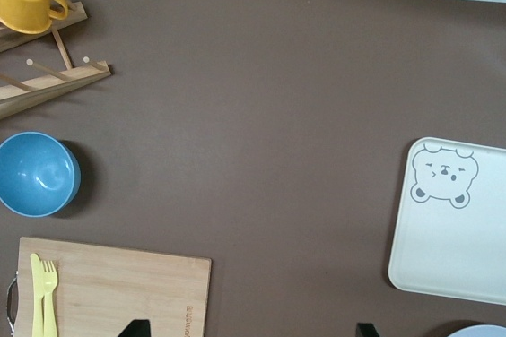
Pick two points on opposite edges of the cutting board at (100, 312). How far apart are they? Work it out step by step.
Actual span ~ 32.8 cm
Edge pixels: (18, 303), (204, 325)
Apparent span = sqrt((204 - 18)**2 + (325 - 303)**2) = 187 px
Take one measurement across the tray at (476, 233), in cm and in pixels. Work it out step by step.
Actual span ~ 26.5 cm
Edge pixels: (472, 299), (495, 147)
Apparent span = sqrt((495 - 472)**2 + (299 - 147)**2) = 154 px
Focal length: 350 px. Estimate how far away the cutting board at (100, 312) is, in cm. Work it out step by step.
Depth = focal length * actual span / apparent span = 350 * 32.8 / 187 = 61.4 cm
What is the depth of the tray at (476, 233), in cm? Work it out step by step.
Depth = focal length * actual span / apparent span = 350 * 26.5 / 154 = 60.2 cm
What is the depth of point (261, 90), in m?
0.587
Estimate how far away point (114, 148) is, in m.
0.594
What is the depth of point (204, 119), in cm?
59.0
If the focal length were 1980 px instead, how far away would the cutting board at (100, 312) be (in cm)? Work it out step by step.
Depth = focal length * actual span / apparent span = 1980 * 32.8 / 187 = 347.3 cm
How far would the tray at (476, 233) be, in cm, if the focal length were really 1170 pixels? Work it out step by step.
Depth = focal length * actual span / apparent span = 1170 * 26.5 / 154 = 201.3 cm
